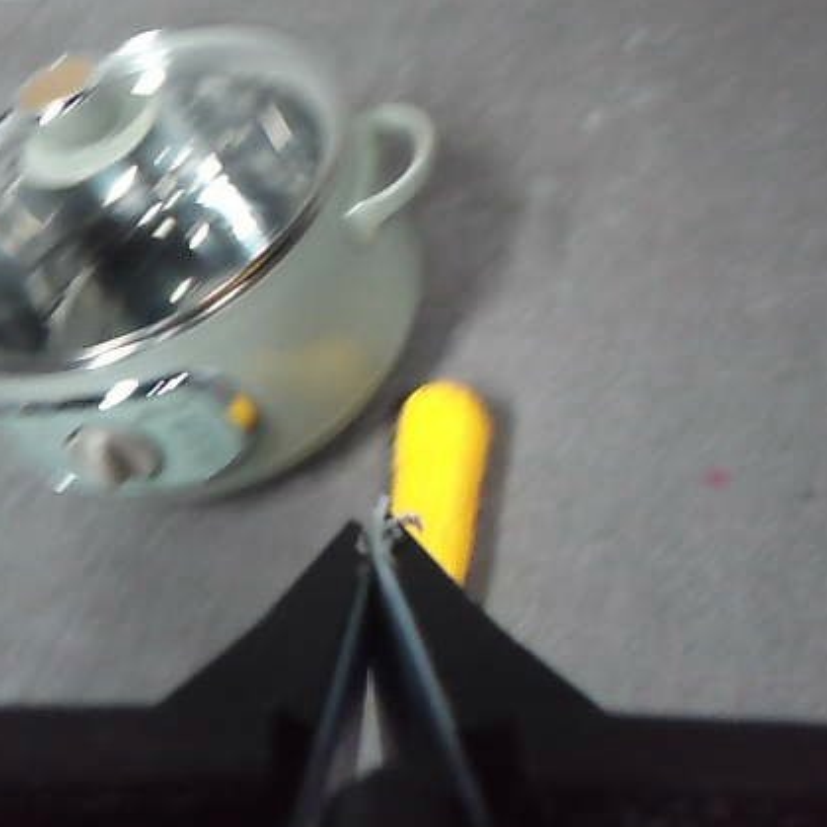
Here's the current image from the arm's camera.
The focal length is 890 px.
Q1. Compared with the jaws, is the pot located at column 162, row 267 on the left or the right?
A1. left

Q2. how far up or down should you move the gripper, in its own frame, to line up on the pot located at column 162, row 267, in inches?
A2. down: 2.6

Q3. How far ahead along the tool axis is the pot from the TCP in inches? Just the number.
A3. 16.3

